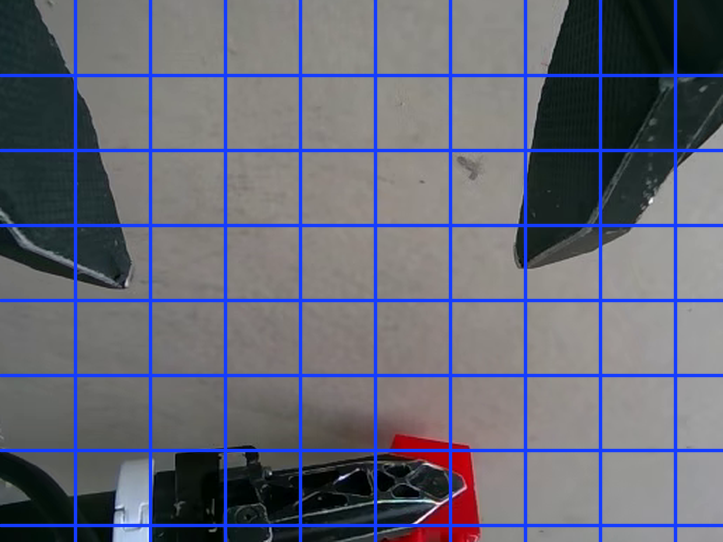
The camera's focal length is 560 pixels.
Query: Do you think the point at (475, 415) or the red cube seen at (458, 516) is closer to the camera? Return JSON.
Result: {"result": "red cube seen at (458, 516)"}
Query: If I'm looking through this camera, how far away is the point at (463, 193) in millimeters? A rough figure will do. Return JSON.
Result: {"result_mm": 170}
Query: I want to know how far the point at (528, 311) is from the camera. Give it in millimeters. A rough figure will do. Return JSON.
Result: {"result_mm": 196}
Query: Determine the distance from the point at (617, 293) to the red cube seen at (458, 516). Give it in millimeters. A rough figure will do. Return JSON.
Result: {"result_mm": 97}
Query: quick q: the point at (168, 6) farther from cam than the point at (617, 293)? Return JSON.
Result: {"result": false}
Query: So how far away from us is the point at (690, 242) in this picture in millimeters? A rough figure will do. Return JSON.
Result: {"result_mm": 182}
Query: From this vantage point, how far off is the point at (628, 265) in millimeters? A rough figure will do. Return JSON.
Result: {"result_mm": 187}
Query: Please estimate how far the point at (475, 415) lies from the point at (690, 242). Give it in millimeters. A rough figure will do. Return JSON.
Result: {"result_mm": 104}
